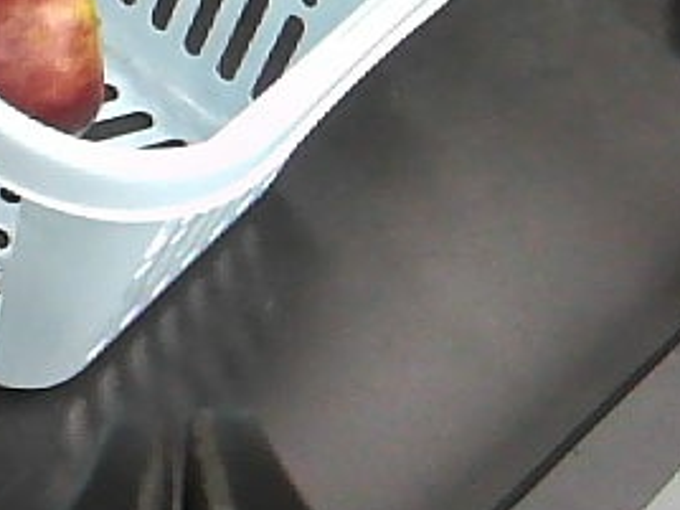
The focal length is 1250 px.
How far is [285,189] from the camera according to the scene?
1.568 ft

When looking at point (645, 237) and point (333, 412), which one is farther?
point (645, 237)

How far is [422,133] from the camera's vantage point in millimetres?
520

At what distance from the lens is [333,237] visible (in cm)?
47.3

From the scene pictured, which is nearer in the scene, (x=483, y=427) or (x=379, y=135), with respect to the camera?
(x=483, y=427)

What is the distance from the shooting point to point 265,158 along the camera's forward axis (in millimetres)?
293

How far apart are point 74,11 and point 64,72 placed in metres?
0.023

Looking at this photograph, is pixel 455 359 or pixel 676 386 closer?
pixel 676 386

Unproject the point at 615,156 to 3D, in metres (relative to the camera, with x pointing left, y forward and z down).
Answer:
(-0.116, 0.552, -0.042)

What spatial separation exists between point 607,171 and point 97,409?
0.254 m

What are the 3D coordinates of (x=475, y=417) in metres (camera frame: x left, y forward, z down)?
(-0.046, 0.449, 0.056)

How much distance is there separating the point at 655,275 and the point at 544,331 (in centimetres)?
6.5

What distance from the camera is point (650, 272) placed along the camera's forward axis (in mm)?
520

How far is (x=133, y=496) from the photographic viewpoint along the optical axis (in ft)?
0.320

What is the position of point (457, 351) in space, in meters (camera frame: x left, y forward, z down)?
(-0.042, 0.463, 0.035)

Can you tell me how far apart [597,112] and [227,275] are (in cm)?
20.3

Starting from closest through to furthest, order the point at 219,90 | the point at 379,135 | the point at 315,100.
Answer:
the point at 315,100 < the point at 219,90 < the point at 379,135

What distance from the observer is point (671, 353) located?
39.9 cm

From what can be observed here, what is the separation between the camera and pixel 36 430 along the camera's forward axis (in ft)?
1.265

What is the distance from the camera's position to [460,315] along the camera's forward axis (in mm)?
473

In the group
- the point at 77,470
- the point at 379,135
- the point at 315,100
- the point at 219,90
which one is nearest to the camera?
the point at 315,100

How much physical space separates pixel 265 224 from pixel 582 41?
0.667ft
